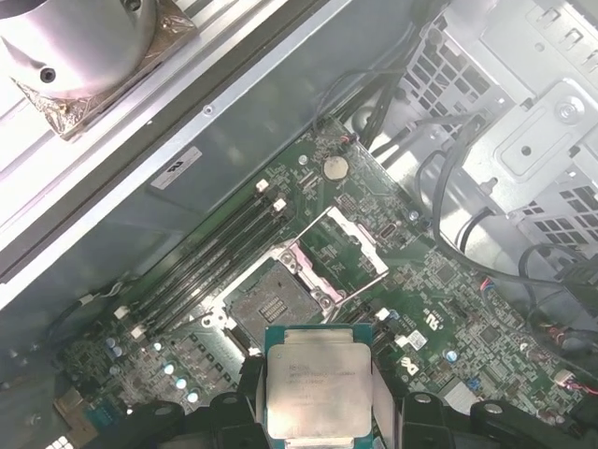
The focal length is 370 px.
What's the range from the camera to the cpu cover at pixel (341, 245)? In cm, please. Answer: 30.0 cm
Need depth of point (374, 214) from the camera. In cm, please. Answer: 30.2 cm
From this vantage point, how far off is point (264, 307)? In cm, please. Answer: 29.4 cm
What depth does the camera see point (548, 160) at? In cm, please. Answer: 22.0 cm
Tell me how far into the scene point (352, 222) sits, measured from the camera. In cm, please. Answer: 29.1 cm
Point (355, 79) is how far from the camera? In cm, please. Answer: 29.9 cm
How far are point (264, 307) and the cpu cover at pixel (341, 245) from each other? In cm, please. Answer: 7.9 cm
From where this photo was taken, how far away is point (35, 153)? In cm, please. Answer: 33.6 cm
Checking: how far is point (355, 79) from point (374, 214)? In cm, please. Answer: 11.0 cm
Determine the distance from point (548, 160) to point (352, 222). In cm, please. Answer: 13.3 cm
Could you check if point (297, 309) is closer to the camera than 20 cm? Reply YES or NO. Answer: NO
